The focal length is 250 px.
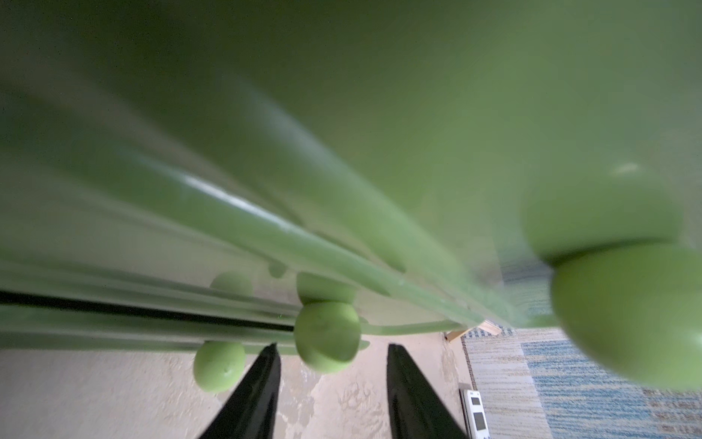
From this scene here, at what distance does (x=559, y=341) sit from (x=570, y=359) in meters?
0.030

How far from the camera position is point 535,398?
0.529 meters

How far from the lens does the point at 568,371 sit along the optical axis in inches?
20.20

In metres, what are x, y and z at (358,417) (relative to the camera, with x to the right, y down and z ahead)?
(0.006, 0.173, 0.239)

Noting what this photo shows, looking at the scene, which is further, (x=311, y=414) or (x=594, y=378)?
(x=594, y=378)

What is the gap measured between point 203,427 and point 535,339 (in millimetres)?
635

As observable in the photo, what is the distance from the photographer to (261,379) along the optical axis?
72 millimetres

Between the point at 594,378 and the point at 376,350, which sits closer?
the point at 376,350

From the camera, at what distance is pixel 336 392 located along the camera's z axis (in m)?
0.226

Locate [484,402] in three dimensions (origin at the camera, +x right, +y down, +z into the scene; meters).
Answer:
(0.290, 0.372, 0.573)

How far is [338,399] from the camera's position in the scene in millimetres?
226

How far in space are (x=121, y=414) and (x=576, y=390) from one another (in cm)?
68.6

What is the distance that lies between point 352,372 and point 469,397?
1.075ft

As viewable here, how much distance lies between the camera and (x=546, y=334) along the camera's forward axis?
54.6 centimetres

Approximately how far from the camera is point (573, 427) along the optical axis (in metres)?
0.489

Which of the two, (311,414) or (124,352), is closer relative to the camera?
(124,352)

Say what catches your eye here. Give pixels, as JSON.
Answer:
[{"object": "round green knob", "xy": [327, 335]}]

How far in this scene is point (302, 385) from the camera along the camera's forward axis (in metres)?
0.201
